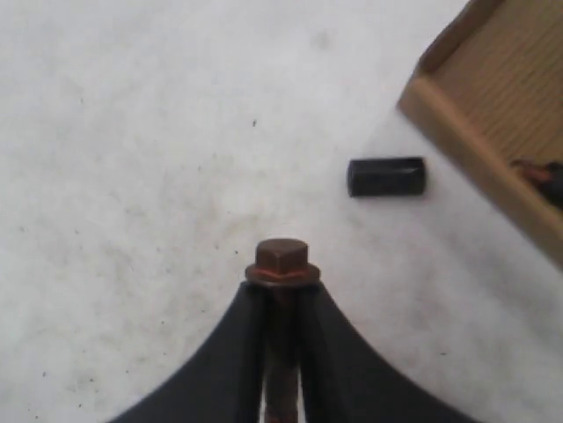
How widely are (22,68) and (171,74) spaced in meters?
0.08

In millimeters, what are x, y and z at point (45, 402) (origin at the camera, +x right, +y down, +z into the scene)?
(-125, 111, 228)

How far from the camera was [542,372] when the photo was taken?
0.723 ft

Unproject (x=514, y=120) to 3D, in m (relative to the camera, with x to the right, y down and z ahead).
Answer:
(0.121, -0.037, 0.228)

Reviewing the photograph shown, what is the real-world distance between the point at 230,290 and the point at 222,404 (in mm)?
168

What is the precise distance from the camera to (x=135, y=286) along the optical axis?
9.09 inches

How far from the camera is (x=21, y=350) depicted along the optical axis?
23.1 cm

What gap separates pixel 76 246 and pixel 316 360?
0.19 m

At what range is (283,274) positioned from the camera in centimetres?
10.8

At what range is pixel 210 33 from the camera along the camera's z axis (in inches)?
9.42

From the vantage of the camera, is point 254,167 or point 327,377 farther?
point 254,167

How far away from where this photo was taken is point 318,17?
0.24 m

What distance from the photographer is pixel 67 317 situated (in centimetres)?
23.1

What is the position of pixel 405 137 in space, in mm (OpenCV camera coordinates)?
(66, -29, 231)

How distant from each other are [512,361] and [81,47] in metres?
0.28

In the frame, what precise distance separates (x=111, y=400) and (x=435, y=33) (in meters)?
0.26

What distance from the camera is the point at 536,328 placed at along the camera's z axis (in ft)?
0.73

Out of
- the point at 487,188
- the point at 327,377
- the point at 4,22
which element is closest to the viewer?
the point at 327,377

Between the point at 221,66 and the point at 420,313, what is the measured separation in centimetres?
16.9

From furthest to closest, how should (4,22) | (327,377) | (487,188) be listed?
(4,22)
(487,188)
(327,377)

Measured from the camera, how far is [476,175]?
220mm

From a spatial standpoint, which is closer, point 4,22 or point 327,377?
point 327,377
